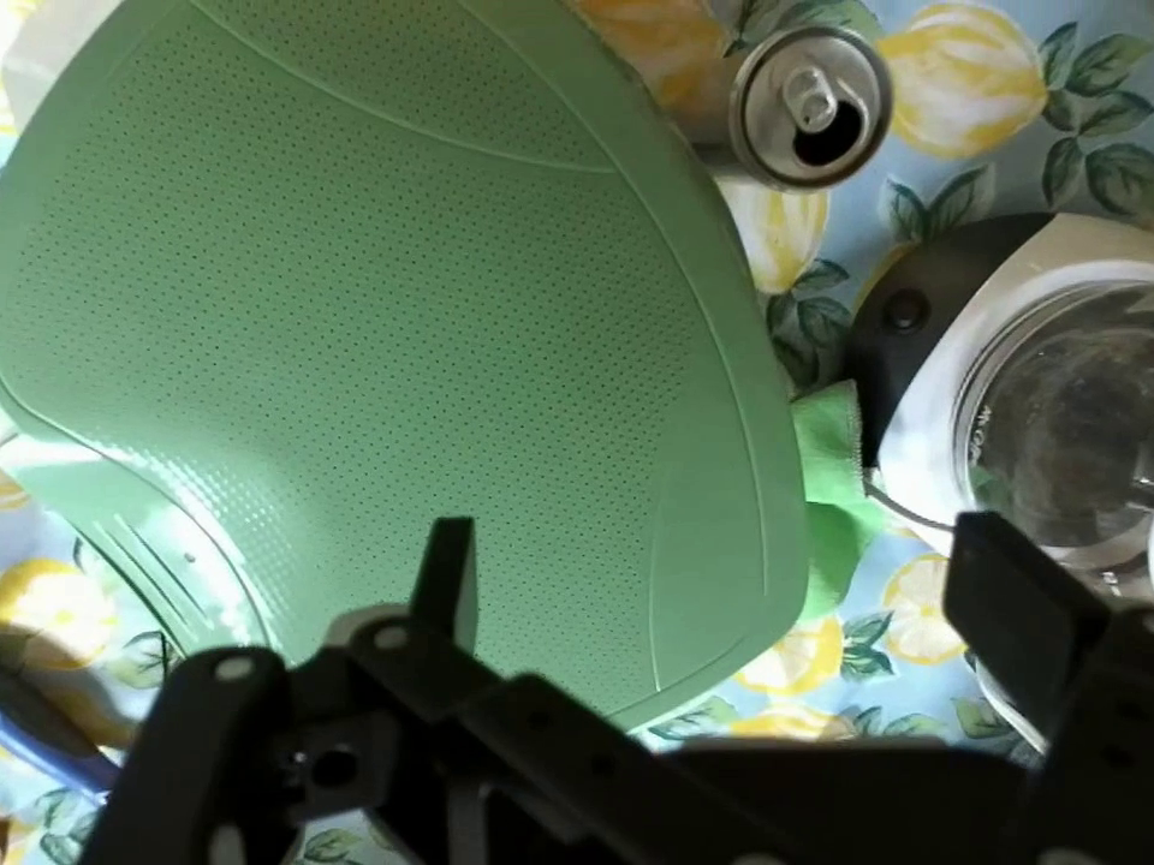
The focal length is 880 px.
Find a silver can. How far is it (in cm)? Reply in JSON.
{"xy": [814, 72], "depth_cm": 31.3}
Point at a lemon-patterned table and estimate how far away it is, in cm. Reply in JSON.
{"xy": [917, 607], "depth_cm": 52.5}
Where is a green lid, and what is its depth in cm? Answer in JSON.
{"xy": [402, 314], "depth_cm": 23.5}
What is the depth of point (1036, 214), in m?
0.45
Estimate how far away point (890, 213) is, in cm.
45.5
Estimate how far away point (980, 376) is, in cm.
42.8
